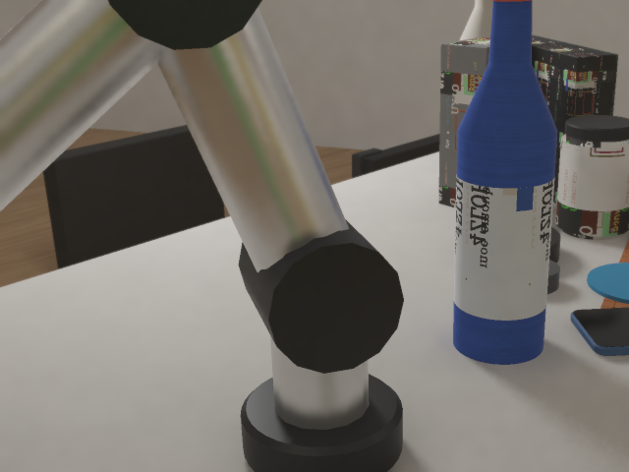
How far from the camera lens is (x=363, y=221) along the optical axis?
40.10 inches

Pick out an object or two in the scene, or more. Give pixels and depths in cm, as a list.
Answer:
- jar (594,177): 90.2 cm

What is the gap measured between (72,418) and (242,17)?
1.153 ft

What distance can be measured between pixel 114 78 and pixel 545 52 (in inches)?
29.05

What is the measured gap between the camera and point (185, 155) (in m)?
2.55

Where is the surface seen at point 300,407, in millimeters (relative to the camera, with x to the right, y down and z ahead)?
(-9, 110, 530)

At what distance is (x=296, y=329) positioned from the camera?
1.598ft

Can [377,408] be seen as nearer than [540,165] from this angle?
Yes

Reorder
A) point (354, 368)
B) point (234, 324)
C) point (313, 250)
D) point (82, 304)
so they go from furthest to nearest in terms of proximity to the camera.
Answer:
point (82, 304), point (234, 324), point (354, 368), point (313, 250)

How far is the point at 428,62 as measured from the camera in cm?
366.6

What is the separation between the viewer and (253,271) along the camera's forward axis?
1.716 ft

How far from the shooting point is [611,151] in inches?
34.99

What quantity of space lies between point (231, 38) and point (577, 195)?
1.937 ft

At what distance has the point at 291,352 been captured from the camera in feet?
1.61

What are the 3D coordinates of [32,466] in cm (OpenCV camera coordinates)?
(-19.3, 15.8, 56.6)

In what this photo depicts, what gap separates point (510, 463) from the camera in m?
0.55

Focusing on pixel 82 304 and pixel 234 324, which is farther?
pixel 82 304

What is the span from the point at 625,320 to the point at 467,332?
0.15m
